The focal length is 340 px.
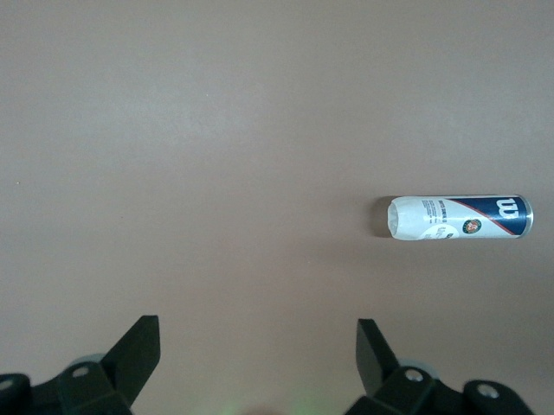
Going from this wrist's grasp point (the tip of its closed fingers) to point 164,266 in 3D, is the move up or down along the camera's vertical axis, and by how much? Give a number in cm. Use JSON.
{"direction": "down", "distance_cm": 4.3}

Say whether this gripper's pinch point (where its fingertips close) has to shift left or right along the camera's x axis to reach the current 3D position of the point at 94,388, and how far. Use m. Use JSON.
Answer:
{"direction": "left", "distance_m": 0.043}

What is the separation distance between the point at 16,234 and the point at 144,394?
403mm

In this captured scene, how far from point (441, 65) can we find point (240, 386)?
71.2cm

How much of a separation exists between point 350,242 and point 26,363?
69.2cm

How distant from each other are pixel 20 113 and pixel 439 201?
2.412 ft

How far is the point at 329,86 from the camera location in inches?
22.45

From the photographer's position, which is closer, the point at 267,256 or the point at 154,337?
the point at 154,337

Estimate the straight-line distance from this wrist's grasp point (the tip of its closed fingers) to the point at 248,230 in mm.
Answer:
457

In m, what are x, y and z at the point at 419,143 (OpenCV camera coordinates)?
(0.245, -0.120, 0.587)

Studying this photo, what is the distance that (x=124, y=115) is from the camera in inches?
22.90

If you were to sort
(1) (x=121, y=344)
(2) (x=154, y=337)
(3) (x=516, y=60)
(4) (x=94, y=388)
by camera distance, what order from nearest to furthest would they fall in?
(4) (x=94, y=388)
(1) (x=121, y=344)
(2) (x=154, y=337)
(3) (x=516, y=60)

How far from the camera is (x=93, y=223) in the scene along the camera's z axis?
2.029 ft

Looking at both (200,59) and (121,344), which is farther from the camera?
(200,59)

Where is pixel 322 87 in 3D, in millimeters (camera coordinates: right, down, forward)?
(73, -211, 571)

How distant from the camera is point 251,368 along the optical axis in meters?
0.672

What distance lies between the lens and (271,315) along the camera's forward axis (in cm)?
64.9

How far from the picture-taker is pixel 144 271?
0.635 metres

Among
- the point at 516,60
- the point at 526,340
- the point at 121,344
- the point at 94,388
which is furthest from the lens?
the point at 526,340

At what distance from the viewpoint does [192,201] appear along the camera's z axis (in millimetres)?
609

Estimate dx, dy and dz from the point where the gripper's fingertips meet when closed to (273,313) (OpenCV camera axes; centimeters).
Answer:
(-0.2, 13.6, 48.4)

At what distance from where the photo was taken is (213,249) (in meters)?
0.625

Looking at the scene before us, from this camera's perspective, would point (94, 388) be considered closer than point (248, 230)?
Yes

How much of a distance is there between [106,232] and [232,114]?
320 mm

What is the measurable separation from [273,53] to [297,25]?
0.059 meters

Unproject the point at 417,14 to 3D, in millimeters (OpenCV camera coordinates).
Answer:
(227, -325, 548)

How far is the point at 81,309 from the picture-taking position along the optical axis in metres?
0.651
